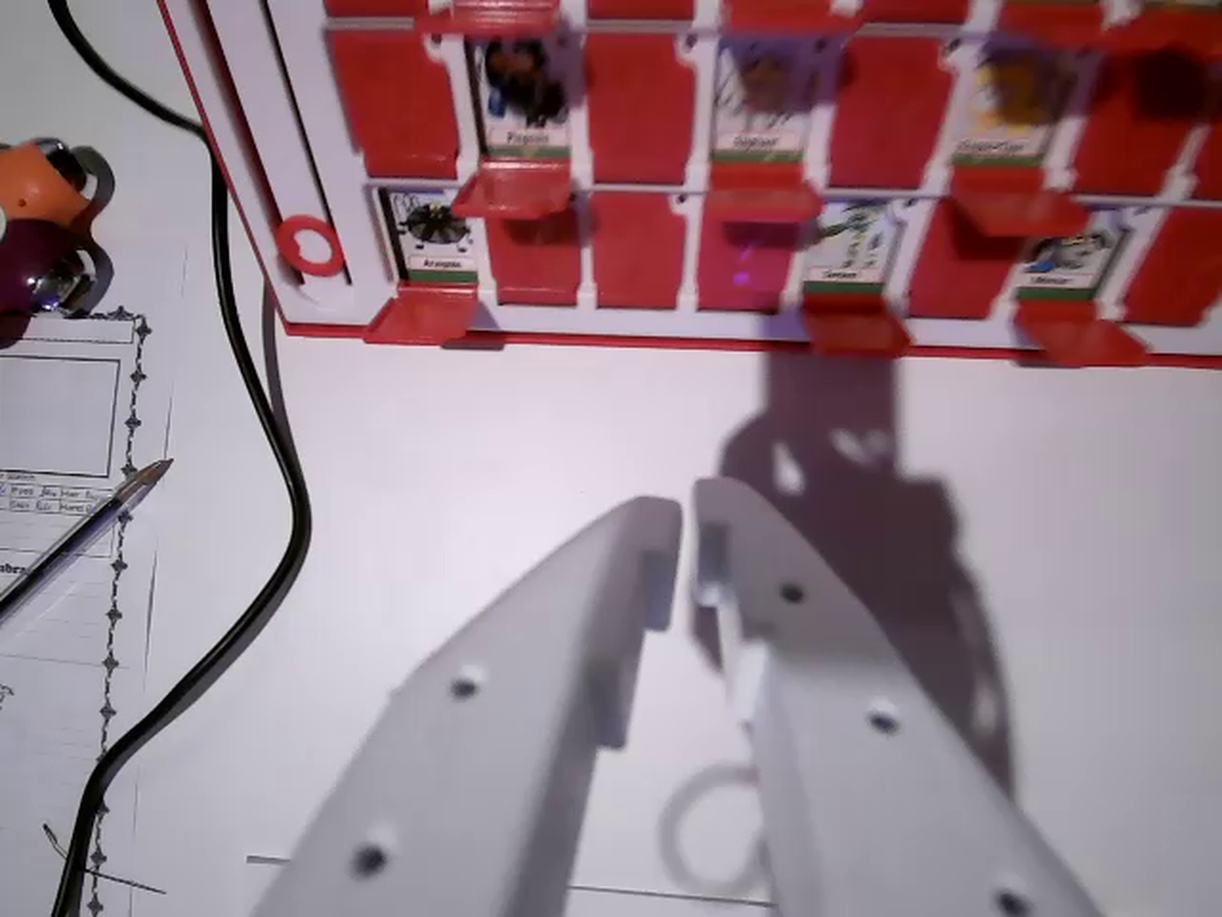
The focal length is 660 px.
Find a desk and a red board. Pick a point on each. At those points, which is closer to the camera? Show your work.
Desk: pixel (478, 440), depth ≈ 22.7 cm
Red board: pixel (631, 134), depth ≈ 17.7 cm
Comparison: 17.7 < 22.7
Closer: red board
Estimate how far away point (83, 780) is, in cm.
22.3
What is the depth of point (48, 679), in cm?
22.7
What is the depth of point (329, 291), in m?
0.217
